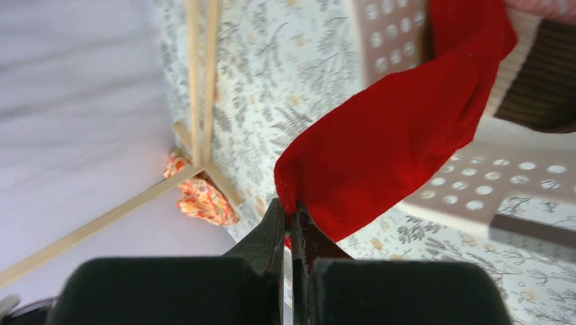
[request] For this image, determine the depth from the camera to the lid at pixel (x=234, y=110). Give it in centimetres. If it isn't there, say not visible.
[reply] not visible
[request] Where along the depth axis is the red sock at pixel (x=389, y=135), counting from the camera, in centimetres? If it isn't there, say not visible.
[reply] 15.3 cm
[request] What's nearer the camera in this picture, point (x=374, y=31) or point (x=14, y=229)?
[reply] Point (x=374, y=31)
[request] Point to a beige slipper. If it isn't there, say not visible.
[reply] not visible
